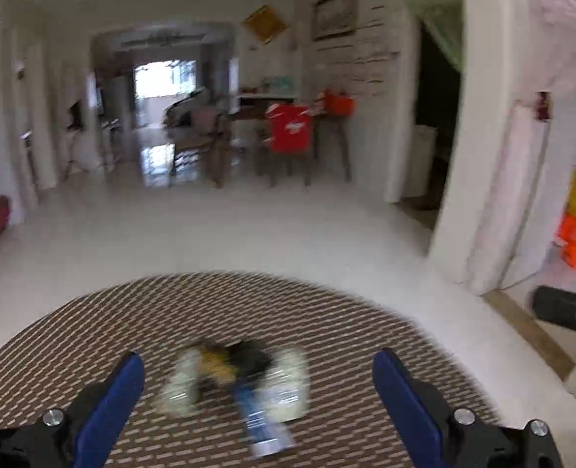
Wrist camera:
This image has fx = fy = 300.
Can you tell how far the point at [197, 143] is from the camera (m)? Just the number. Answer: 3.322
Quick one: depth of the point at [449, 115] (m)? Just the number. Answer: 2.678
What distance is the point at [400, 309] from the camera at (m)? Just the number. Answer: 1.612
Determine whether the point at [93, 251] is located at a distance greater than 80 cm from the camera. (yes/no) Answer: Yes
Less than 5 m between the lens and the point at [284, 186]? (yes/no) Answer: Yes
